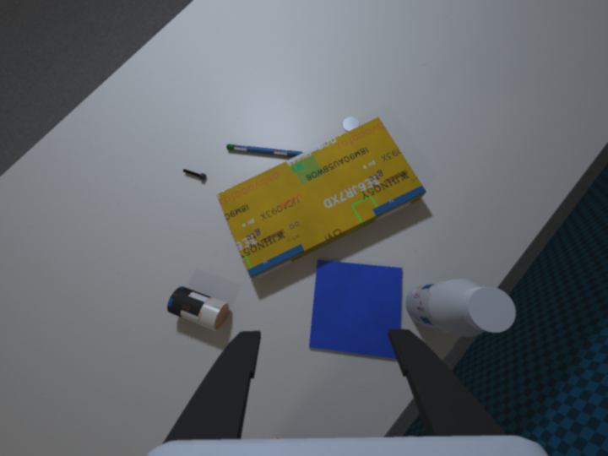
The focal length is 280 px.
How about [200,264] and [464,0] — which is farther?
[464,0]

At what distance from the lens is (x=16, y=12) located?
145.8 cm

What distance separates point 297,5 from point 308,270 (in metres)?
0.420

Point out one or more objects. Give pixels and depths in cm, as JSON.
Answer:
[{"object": "coin", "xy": [350, 123], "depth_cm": 38.9}, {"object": "tile", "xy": [355, 307], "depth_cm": 32.9}, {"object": "box", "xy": [318, 198], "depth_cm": 34.0}, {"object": "battery", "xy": [198, 307], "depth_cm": 31.8}, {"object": "pen", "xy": [263, 150], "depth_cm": 38.6}, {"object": "bolt", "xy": [195, 174], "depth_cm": 38.8}]

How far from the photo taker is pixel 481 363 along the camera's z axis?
777 mm

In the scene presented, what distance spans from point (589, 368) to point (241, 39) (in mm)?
816

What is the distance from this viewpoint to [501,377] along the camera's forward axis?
673mm

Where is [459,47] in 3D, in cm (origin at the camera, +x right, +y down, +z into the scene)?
(22.2, -25.7, 40.4)

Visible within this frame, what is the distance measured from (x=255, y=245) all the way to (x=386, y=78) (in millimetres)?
300

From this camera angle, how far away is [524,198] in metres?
0.345

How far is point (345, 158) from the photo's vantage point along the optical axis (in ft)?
1.144

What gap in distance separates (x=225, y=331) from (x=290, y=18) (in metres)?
0.473

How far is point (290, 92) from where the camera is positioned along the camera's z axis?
0.414 metres

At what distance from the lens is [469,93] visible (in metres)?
0.385

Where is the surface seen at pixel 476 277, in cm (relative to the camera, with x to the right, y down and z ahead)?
(20.0, 5.7, 32.8)

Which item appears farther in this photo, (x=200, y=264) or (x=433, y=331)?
(x=200, y=264)

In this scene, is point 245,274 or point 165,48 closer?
point 245,274

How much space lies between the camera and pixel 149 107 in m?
0.431
